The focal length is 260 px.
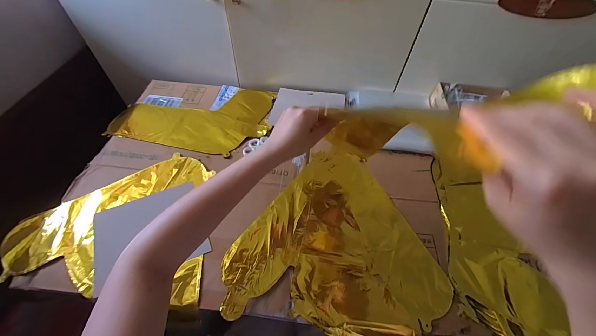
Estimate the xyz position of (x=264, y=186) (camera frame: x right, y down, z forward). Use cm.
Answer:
(-7.3, 4.1, 56.9)

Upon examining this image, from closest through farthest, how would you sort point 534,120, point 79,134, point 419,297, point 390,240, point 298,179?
point 534,120 → point 419,297 → point 390,240 → point 298,179 → point 79,134

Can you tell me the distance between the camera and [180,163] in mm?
583

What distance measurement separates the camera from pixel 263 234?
19.74 inches

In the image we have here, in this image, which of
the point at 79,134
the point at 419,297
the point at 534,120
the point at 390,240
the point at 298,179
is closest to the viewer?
the point at 534,120

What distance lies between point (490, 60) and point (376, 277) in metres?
0.615

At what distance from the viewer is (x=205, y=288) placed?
17.65 inches

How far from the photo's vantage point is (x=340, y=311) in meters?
0.438

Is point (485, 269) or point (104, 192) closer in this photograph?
point (485, 269)

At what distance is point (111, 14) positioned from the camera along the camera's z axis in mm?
852

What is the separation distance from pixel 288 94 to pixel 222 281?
51.9 cm

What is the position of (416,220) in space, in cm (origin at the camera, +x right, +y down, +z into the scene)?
(24.6, 10.9, 53.3)

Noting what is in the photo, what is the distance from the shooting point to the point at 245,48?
2.181ft

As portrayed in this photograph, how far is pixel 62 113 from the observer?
926 millimetres

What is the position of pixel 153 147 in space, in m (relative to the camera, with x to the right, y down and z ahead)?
(-0.344, -0.048, 0.615)

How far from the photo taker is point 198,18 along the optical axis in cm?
112.7

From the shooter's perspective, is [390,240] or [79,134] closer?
[390,240]

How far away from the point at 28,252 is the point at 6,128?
0.531 meters

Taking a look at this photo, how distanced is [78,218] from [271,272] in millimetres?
397

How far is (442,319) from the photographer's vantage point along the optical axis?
43.7 centimetres

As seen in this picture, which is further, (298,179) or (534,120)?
(298,179)

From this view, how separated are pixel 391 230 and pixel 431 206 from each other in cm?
11.1
